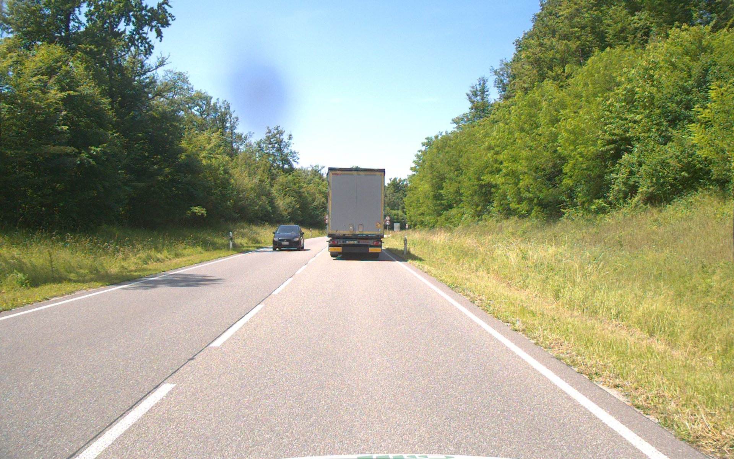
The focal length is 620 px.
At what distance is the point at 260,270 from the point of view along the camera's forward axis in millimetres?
20898

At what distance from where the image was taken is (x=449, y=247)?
1168 inches

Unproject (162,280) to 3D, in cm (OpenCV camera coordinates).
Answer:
(-572, 142, 1678)

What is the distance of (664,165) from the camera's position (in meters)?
20.0

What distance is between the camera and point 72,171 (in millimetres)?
27959

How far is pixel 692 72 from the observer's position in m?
20.4

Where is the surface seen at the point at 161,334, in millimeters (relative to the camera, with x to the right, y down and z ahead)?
(-2953, 1445, 8599)

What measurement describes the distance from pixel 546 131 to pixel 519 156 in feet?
15.6

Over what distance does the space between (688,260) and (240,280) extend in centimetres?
1111

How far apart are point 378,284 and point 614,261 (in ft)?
19.8

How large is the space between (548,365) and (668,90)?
55.2ft

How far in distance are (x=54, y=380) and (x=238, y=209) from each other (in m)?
59.5

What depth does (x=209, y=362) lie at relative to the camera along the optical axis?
6792 mm

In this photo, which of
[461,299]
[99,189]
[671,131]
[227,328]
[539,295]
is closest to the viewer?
[227,328]

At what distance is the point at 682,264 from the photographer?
12.9 m

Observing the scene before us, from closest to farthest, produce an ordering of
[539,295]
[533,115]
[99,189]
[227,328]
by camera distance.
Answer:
1. [227,328]
2. [539,295]
3. [99,189]
4. [533,115]

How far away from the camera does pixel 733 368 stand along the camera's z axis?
6.83 m

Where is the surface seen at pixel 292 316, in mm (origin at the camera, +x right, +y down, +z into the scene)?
(-1343, 1440, 10250)

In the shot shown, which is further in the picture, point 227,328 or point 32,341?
point 227,328

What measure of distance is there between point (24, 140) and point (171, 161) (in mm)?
13820

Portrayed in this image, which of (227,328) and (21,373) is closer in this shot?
(21,373)

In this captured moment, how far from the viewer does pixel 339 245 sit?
27451 millimetres

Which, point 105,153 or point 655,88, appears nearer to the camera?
point 655,88
